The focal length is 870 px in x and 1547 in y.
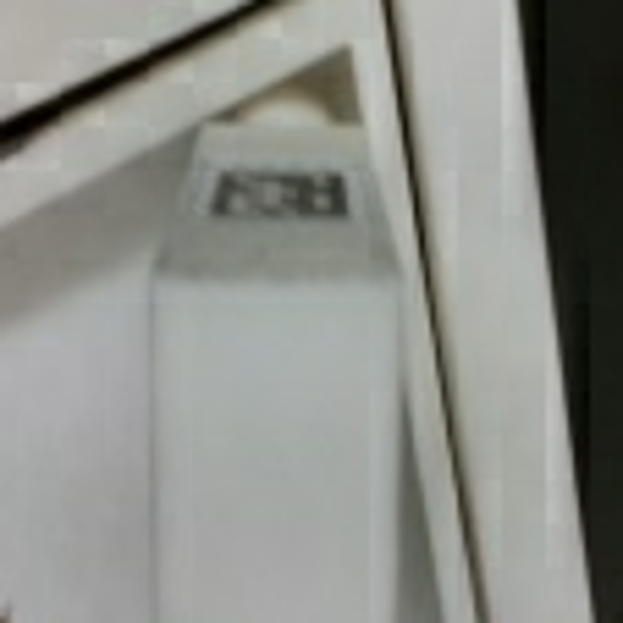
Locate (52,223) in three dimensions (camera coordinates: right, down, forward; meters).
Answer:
(-0.057, -0.011, 0.192)

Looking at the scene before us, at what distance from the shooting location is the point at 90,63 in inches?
6.39

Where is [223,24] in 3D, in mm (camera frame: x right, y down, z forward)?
(-17, -31, 164)

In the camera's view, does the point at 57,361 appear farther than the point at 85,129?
Yes

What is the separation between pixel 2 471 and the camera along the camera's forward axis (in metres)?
0.201

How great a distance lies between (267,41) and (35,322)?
2.73 inches

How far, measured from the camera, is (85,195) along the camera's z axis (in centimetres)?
19.2

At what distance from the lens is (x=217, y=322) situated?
0.102 metres

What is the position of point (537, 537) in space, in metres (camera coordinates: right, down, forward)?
(0.046, 0.026, 0.177)

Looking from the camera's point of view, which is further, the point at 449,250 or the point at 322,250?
the point at 449,250

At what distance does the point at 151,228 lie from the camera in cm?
19.3

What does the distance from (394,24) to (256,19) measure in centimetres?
2.6

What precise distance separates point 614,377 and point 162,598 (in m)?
0.130

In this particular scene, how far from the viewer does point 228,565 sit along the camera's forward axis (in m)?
0.107

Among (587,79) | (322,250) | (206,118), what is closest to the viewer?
(322,250)

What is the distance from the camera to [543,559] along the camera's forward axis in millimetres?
178

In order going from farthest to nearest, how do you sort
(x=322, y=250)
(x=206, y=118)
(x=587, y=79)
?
(x=587, y=79) → (x=206, y=118) → (x=322, y=250)

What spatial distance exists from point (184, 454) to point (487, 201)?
8.2cm

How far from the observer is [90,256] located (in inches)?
7.62

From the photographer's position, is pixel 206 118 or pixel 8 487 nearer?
pixel 206 118

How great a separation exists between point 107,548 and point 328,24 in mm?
90

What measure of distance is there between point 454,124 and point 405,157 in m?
0.010

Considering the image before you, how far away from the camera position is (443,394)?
0.176 metres
